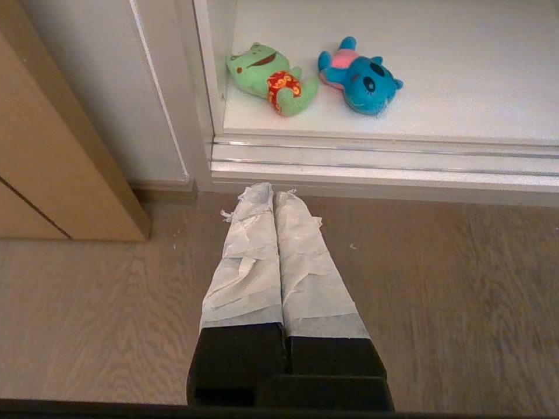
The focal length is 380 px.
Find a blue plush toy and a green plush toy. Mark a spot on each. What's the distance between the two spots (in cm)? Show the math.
Blue plush toy: at (356, 73), depth ≈ 72.8 cm
Green plush toy: at (265, 77), depth ≈ 75.3 cm
Difference in the image plane ≈ 17.3 cm
Depth difference = 75.3 - 72.8 = 2.5 cm
Distance = √(difference in the image plane² + depth difference²) = √(17.3² + 2.5²) = 17.5 cm
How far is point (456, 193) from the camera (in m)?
0.763
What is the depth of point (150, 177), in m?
0.750
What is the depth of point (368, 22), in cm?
90.3
